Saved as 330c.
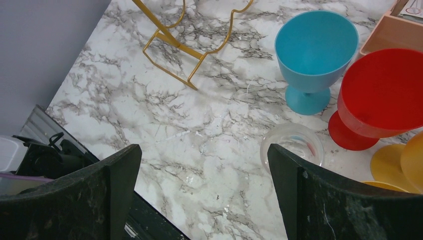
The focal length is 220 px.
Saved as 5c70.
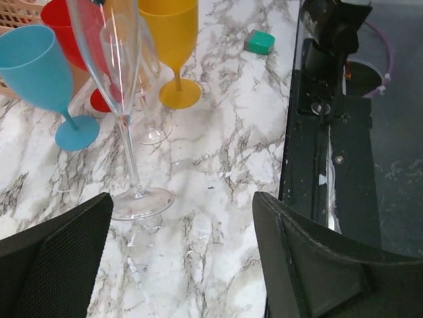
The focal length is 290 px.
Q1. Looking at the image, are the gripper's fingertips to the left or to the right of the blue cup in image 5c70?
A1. right

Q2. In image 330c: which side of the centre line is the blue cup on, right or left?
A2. right

